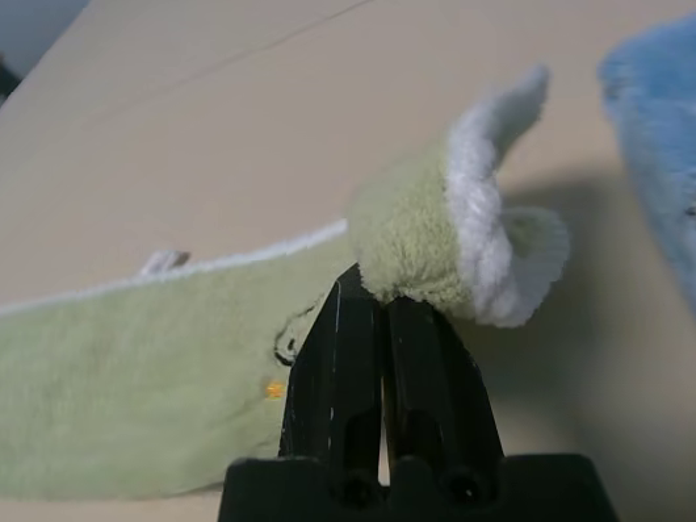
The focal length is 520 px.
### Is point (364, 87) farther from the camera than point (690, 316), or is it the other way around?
point (364, 87)

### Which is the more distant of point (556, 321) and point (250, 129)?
point (250, 129)

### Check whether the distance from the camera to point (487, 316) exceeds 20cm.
no

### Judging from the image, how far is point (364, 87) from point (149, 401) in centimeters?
23.6cm

